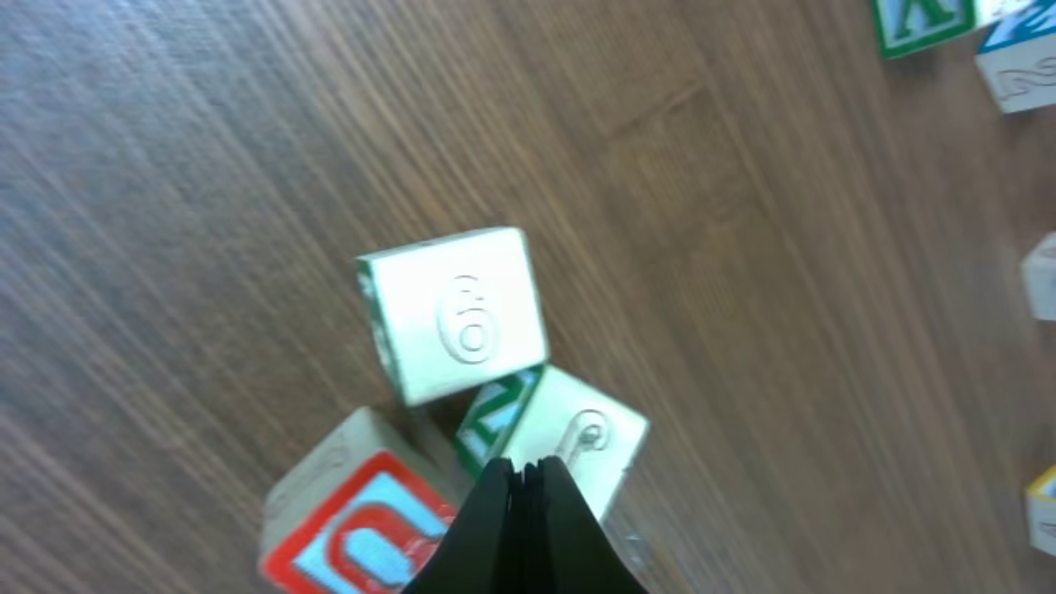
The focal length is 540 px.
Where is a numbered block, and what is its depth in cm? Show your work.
Location: (449, 287)
Edge pixels: (437, 240), (471, 385)
Apparent size = sqrt((471 - 437)^2 + (385 - 240)^2) = 149 px
Real size: about 2.9 cm
Depth = focal length * real size / apparent size = 540 * 2.9 / 149 = 10.5 cm
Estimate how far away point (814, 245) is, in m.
0.182
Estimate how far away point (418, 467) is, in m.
0.111
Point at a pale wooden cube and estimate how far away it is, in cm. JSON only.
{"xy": [540, 414], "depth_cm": 11.2}
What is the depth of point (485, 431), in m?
0.121
